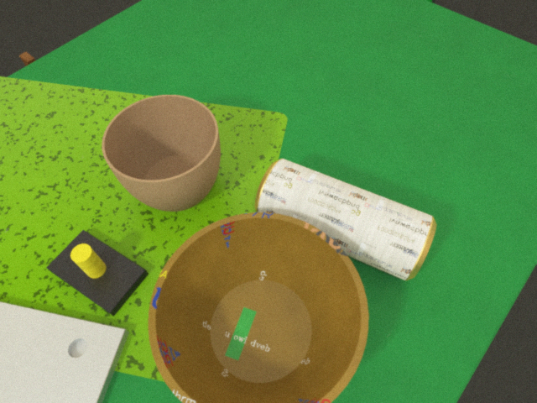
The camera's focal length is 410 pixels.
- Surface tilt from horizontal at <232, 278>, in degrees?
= 54
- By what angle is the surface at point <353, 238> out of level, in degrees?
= 58
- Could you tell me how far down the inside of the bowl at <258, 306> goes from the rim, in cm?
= 5
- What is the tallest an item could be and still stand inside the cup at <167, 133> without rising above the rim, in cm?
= 6
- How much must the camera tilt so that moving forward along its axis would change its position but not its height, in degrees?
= 57
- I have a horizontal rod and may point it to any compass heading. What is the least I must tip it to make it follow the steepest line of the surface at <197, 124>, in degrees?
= 83
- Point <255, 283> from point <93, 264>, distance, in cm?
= 12
